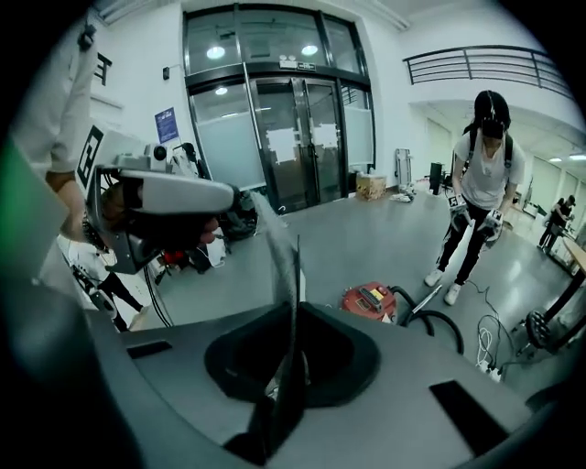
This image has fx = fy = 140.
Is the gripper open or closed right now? The gripper's jaws look closed, pressed together in the middle of the view.
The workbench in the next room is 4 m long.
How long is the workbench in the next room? The workbench in the next room is 4 m long.
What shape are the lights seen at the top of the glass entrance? Round
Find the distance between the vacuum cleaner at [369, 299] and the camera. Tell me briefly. The vacuum cleaner at [369, 299] has a depth from the camera of 0.55 meters.
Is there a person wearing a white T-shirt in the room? Yes, there is.
